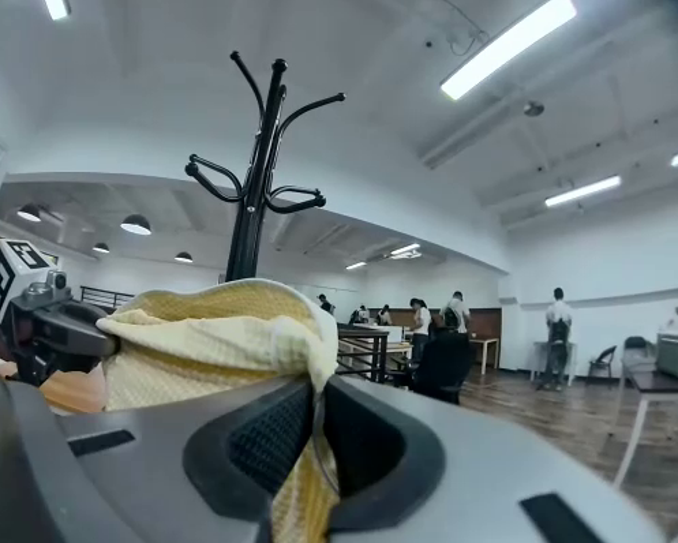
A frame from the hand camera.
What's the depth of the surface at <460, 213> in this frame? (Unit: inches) 122.3 inches
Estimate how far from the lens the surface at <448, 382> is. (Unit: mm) 1585 millimeters
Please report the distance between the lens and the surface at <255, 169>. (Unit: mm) 359 millimeters
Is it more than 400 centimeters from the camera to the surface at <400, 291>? Yes
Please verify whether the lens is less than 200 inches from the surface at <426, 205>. Yes
